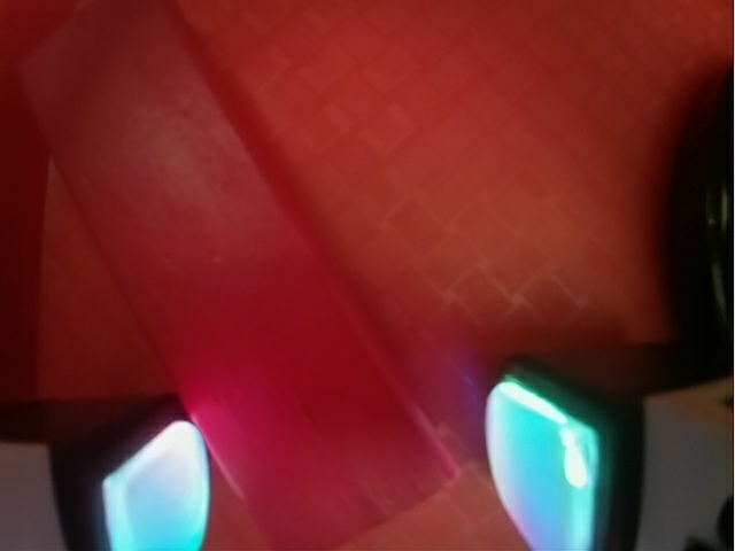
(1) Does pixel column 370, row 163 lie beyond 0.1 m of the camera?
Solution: no
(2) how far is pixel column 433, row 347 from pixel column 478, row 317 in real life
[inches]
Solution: 0.5 in
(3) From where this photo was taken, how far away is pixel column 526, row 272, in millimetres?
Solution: 81 mm
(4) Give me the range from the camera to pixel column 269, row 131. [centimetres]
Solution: 8.0 cm
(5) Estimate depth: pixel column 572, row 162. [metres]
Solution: 0.081 m
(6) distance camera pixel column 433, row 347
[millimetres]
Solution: 81 mm
